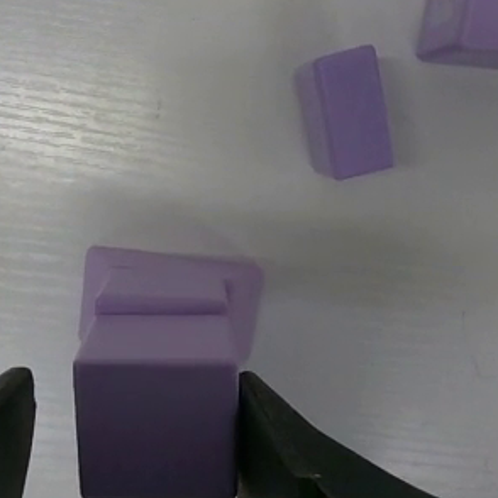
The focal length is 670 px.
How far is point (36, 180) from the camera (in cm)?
19.5
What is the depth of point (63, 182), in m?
0.195
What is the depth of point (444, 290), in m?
0.198
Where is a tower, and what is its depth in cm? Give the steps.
Location: (158, 409)
Opposite edges: (72, 369), (237, 388)
Size in the image = √((237 − 72)² + (388 − 369)²) = 166 px
True size ≈ 3.0 cm
Distance = focal length × true size / size in the image = 670 × 3.0 / 166 = 12.1 cm
